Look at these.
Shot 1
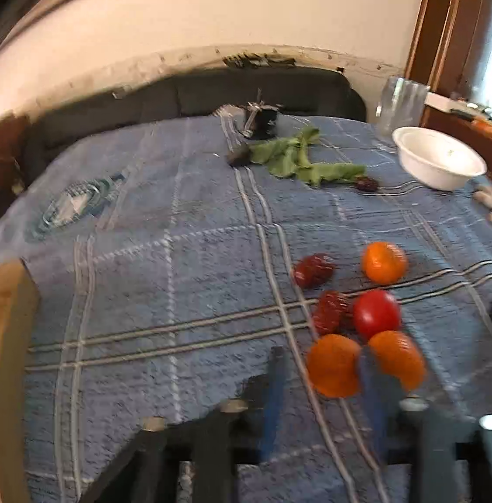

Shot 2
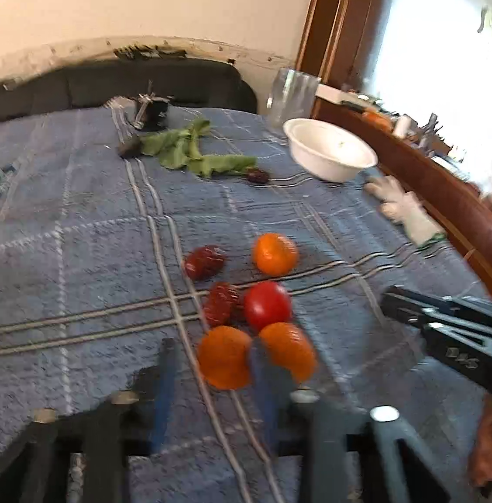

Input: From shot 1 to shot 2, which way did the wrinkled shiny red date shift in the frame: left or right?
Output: left
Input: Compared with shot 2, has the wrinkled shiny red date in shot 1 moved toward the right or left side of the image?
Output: right
